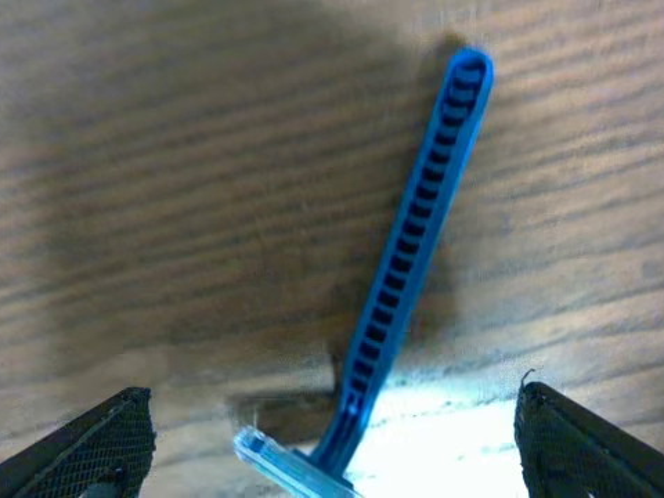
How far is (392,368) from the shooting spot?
0.391 ft

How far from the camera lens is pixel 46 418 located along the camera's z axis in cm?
11.6

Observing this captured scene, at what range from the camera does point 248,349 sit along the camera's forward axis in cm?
11.7

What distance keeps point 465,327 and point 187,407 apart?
3.01 inches

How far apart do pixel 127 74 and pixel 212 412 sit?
0.090 meters

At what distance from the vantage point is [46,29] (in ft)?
0.361

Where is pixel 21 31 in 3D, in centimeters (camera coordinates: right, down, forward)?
(-7.7, -5.4, 11.0)

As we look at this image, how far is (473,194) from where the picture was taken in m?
0.117

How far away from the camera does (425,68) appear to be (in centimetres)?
11.4

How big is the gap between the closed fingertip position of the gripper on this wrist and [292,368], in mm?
25

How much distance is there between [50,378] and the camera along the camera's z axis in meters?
0.116

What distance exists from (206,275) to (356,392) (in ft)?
0.161

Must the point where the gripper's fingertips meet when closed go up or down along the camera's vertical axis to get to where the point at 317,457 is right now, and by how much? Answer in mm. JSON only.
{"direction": "down", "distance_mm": 21}

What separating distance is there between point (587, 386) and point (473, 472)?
3.9 cm

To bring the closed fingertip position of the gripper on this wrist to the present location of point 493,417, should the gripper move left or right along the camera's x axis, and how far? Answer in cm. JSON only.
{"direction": "right", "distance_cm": 4.6}

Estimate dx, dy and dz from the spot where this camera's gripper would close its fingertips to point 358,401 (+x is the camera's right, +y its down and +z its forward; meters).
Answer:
(0.009, 0.006, 0.022)

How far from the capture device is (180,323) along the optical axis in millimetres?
116

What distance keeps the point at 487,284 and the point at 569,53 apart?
6.3 cm

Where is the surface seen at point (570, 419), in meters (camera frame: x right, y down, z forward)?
(0.039, 0.028, 0.073)

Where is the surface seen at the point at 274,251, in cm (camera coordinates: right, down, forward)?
(-1.5, 0.1, 11.6)

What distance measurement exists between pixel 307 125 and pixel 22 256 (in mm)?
81

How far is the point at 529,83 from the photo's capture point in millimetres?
116
